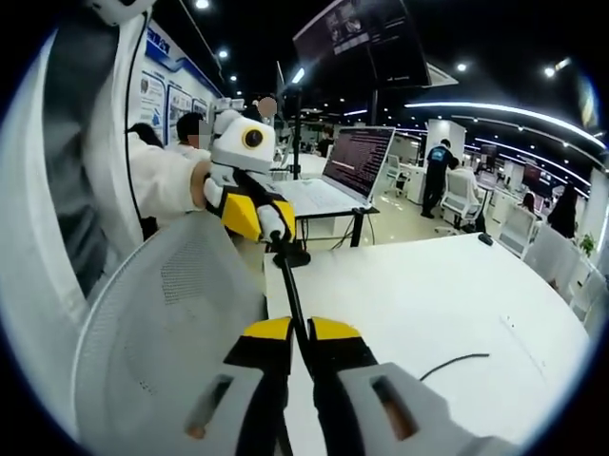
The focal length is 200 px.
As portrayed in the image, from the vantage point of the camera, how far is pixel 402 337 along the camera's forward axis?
322mm

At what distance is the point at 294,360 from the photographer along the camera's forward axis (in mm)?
285

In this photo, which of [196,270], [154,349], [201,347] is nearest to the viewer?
[154,349]

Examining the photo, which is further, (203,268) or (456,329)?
(456,329)

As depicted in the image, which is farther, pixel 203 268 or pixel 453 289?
pixel 453 289

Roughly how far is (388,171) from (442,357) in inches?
195.38

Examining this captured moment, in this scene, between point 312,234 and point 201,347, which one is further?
point 312,234

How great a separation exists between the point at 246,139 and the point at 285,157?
4.472ft

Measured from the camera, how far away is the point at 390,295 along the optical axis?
1.436 ft

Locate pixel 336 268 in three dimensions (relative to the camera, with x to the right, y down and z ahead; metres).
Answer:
(0.089, 0.108, 0.540)

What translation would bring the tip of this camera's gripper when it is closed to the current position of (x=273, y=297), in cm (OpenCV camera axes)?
(-7.2, 9.1, 29.9)

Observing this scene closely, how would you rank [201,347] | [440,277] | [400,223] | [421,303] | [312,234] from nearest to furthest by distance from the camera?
[201,347] < [421,303] < [440,277] < [312,234] < [400,223]

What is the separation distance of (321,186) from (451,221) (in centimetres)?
334.8

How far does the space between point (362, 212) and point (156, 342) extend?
21.49 inches

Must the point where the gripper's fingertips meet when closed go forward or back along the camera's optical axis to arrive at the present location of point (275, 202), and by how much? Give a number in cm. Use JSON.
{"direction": "forward", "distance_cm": 6.4}

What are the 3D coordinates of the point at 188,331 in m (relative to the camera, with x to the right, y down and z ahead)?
(-0.133, 0.118, 0.183)

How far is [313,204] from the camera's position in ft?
1.864

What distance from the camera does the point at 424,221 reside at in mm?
3042

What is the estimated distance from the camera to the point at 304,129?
180.15 inches

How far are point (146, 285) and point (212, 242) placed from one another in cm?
16.8

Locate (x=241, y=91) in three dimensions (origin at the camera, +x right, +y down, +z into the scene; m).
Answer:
(-1.642, -3.604, 4.166)

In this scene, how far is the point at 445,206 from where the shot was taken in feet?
7.787

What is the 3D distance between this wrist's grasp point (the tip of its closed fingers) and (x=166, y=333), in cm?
15.2

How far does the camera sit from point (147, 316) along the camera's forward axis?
134 millimetres

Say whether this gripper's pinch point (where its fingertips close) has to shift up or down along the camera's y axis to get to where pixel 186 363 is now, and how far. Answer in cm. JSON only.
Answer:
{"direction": "down", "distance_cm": 8.2}

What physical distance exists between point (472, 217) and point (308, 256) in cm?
281.9

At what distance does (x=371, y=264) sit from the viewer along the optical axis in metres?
0.560
